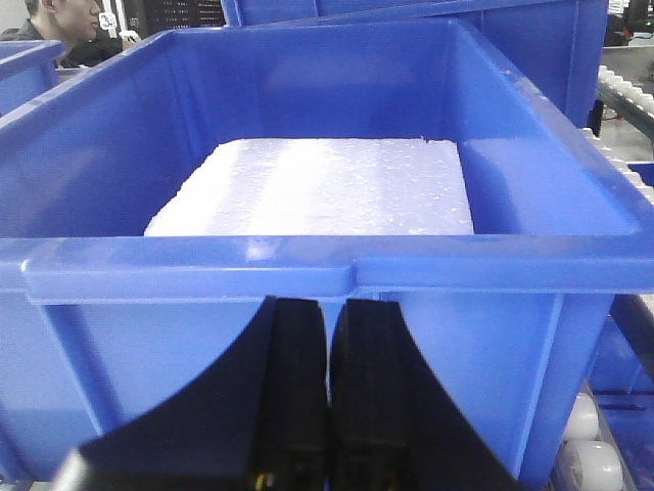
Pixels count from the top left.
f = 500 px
**Need the farther of pixel x=97, y=143 and pixel x=511, y=444 from the camera.**
Pixel x=97, y=143.

**Ranking pixel x=489, y=88 and pixel x=552, y=163 by distance from the camera, which comes out farther?**
Pixel x=489, y=88.

**Need to know the nearer one: pixel x=315, y=332 or pixel x=67, y=423.**
Pixel x=315, y=332.

**How far is pixel x=413, y=403 from where the picture was taken? Give it in inches.**
3.2 in.

**Taking depth into account, what's the distance between pixel x=315, y=332 and pixel x=67, y=423? Give it in inches.**
8.3 in.

